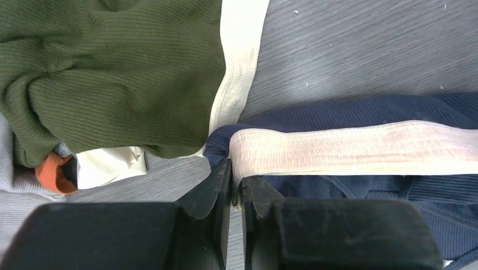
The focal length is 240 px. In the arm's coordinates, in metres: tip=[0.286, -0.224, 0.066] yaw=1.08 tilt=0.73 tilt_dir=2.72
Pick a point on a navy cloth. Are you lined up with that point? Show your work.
Navy cloth: pixel (442, 195)
Where the gripper would land if it went straight down: (234, 165)
Gap right in the image: about 0.140 m
Gap up in the image: about -0.025 m
Image right, in the arm's axes = (cos(yaw), sin(yaw)) = (cos(1.08), sin(1.08)) = (0.471, 0.882)
Image up, in the arm's axes = (-sin(yaw), cos(yaw)) = (-0.882, 0.471)
Move = gap right * image right + gap up * image up = 0.140 * (0.471, 0.882) + (-0.025) * (-0.882, 0.471) = (0.088, 0.112) m
Goal = tip + move = (0.286, -0.224) + (0.088, 0.112) = (0.374, -0.112) m
Length of the move = sqrt(0.088^2 + 0.112^2) = 0.142 m
Lined up (within 0.02 m)? 0.142 >= 0.02, so no
